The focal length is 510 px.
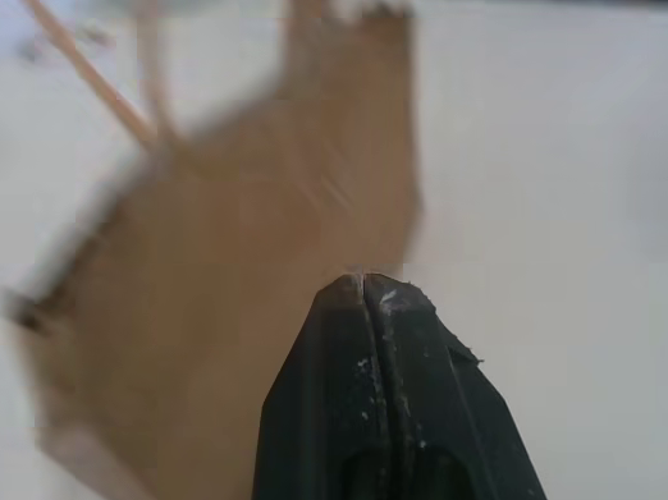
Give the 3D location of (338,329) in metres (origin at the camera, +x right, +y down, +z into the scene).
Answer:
(0.001, 0.011, 0.072)

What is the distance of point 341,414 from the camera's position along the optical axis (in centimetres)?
6.0

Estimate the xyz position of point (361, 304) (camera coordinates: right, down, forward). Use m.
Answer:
(0.004, 0.008, 0.078)

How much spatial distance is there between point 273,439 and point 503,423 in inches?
1.10

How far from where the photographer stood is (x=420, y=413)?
0.06 metres

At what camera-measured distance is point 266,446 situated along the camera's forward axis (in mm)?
60

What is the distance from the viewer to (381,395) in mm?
63

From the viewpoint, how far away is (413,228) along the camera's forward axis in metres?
0.28

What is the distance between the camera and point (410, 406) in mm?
61

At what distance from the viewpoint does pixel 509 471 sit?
5.8 cm

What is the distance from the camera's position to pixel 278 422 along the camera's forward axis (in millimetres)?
62

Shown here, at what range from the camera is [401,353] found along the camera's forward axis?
0.07 m

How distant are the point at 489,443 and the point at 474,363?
0.01m

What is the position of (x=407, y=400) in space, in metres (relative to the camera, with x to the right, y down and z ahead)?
(0.009, 0.018, 0.062)
